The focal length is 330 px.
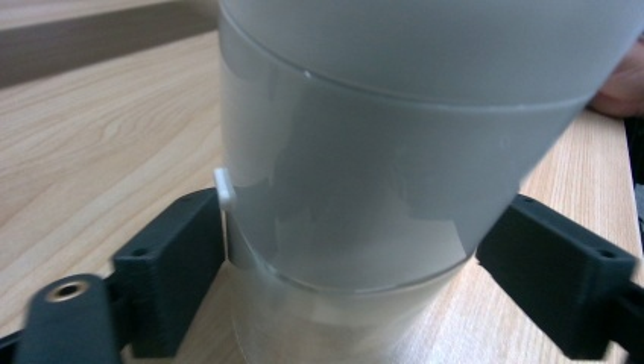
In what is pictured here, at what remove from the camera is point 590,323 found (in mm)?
69

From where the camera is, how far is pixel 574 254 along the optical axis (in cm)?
7.0

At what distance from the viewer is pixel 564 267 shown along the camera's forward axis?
0.072 metres

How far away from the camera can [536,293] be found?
0.080 m
